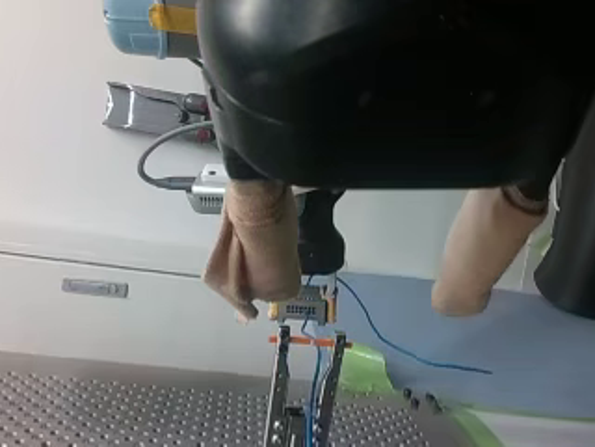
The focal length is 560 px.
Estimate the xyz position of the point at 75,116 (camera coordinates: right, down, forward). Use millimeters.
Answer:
(-483, -233, 1288)

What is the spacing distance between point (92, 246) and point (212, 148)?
0.34 m

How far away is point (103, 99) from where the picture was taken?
1.29 m

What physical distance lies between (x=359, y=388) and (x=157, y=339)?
0.54 meters

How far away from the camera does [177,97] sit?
126.6 cm

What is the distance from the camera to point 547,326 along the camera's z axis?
3.452 feet

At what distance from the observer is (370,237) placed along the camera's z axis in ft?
4.40

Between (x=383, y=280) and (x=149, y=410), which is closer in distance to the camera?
(x=149, y=410)

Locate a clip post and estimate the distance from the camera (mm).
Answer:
(277,382), 280 mm

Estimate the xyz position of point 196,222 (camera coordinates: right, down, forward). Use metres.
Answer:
(-0.234, -0.002, 1.336)

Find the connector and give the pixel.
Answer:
(302, 308)

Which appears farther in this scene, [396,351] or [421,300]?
[421,300]

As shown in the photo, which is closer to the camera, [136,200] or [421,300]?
[421,300]

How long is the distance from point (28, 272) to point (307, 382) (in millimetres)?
650

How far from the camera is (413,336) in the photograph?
916mm

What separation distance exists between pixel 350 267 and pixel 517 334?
457mm

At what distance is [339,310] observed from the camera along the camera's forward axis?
3.207ft

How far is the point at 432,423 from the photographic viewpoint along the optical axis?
619mm

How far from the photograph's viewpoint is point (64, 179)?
130.3 cm
